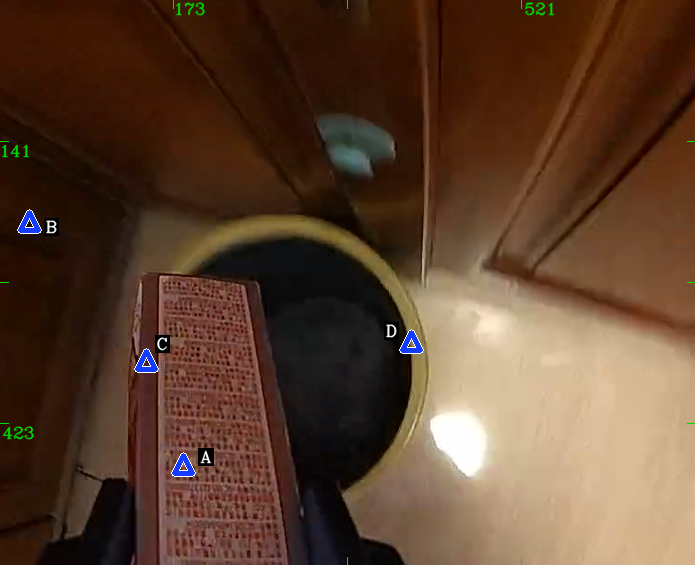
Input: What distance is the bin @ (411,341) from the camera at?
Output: ~16.1 in
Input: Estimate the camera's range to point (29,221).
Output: ~18.9 in
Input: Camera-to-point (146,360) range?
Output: ~5.4 in
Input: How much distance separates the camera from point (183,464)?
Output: ~4.6 in
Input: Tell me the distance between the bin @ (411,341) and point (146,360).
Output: ~11.4 in
